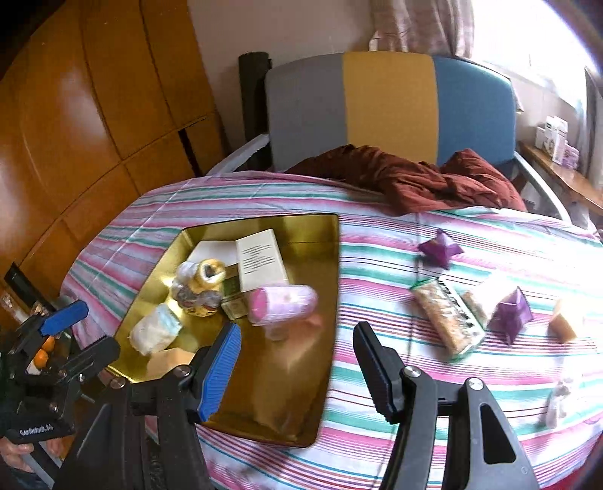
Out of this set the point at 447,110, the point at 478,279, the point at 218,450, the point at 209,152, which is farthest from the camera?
the point at 209,152

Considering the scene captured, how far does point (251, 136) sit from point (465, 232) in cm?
111.5

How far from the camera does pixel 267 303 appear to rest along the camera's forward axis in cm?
20.8

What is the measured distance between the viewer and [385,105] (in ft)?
2.307

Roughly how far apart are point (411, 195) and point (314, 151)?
28.50 inches

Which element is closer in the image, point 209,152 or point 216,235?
point 216,235

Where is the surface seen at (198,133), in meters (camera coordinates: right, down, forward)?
(-0.581, -0.776, 1.137)

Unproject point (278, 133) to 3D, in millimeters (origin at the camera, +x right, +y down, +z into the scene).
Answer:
(-82, -608, 963)

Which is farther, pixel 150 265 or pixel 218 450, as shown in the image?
pixel 150 265

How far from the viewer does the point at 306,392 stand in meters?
0.206

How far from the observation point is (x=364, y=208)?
1.302 ft

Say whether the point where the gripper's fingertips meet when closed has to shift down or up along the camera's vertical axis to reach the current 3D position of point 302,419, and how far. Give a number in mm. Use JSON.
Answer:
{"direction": "down", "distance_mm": 114}

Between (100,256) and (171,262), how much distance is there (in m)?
0.407

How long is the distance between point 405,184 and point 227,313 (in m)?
0.350

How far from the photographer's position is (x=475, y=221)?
0.329 metres

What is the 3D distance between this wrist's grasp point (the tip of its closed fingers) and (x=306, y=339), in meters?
0.129

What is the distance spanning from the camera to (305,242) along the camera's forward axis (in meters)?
0.348

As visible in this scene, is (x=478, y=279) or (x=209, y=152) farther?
(x=209, y=152)

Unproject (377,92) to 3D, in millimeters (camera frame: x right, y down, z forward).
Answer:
(320, -669, 683)

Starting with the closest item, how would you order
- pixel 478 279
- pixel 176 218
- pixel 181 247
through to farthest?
pixel 478 279 < pixel 181 247 < pixel 176 218

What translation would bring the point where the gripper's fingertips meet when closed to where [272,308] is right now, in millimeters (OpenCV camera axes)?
(-23, 5, 80)

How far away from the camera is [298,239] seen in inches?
13.67

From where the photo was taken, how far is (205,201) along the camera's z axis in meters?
0.555

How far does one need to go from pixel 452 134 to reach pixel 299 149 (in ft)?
2.234

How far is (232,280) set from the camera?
11.34 inches

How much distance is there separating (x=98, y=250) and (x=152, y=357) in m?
0.595

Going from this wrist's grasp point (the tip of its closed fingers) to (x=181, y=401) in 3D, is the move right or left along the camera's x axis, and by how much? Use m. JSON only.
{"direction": "left", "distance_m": 0.038}
